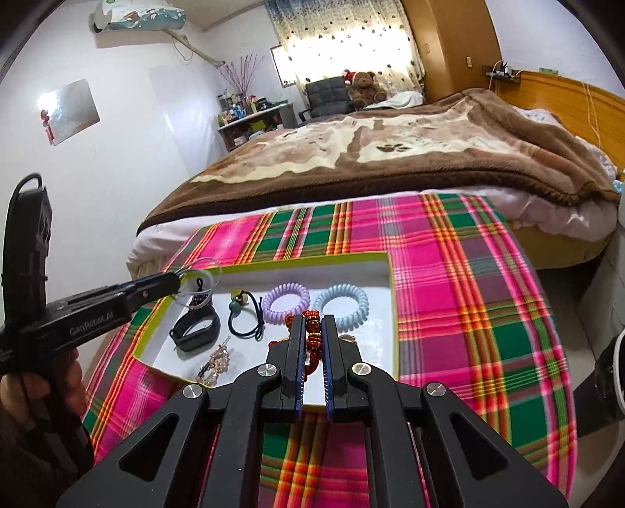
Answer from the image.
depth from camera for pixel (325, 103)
2.050 m
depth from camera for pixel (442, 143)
0.741 m
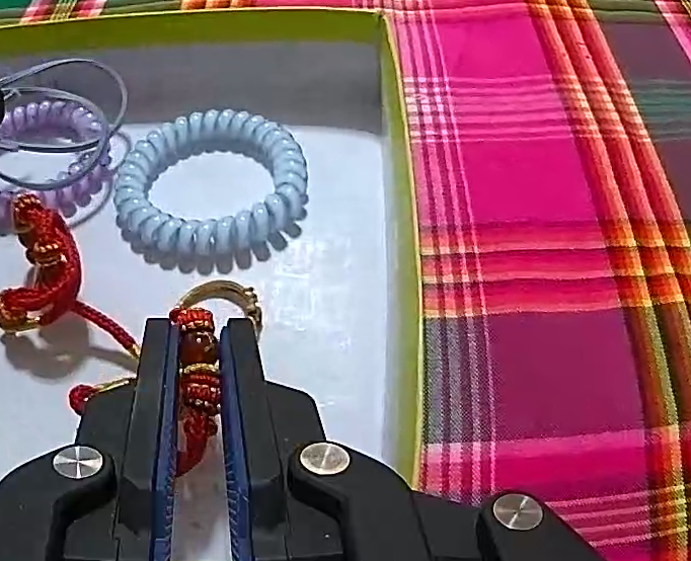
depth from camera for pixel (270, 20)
0.174 m
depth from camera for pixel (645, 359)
0.150 m
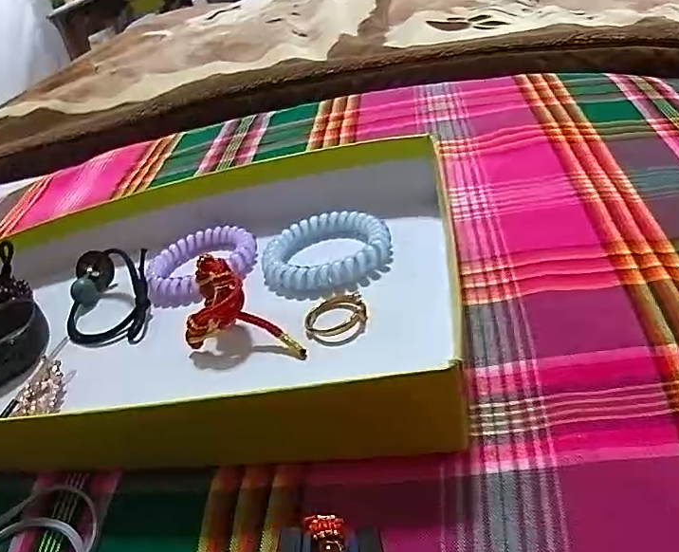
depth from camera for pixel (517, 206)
0.258 m
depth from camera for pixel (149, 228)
0.296 m
